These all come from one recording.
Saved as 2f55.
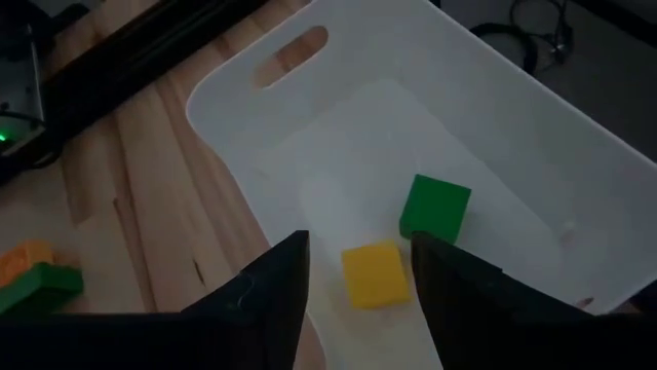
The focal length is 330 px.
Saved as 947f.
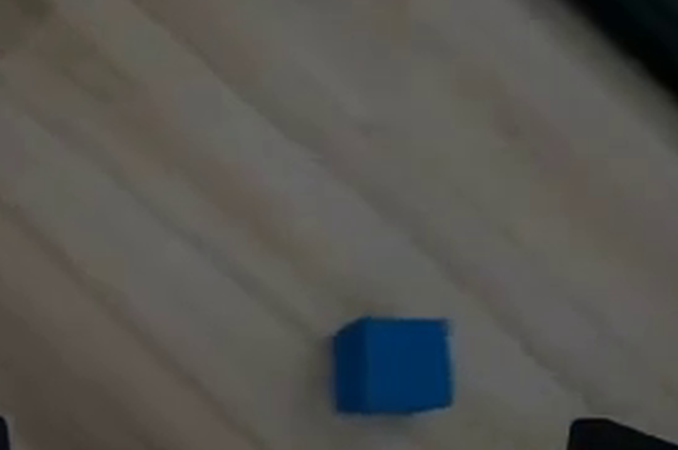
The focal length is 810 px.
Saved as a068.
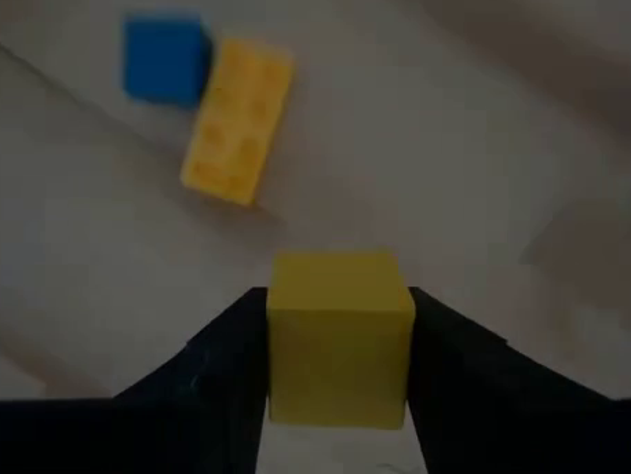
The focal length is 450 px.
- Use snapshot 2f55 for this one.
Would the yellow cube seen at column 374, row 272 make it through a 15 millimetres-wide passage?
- no
